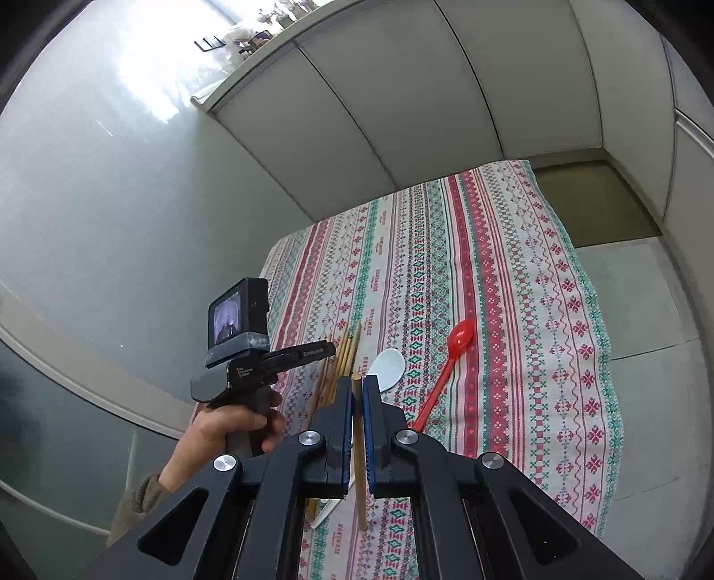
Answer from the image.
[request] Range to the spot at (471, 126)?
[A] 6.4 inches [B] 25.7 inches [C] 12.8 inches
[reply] [B] 25.7 inches
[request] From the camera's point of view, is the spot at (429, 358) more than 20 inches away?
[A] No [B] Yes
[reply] [A] No
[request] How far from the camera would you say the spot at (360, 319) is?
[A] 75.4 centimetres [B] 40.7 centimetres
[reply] [B] 40.7 centimetres
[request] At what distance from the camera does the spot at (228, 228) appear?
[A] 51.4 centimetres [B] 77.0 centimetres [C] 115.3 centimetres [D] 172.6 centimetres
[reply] [B] 77.0 centimetres
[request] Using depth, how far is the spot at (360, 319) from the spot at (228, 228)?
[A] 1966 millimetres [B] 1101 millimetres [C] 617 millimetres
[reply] [C] 617 millimetres
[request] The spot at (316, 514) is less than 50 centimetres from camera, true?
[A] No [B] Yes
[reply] [B] Yes
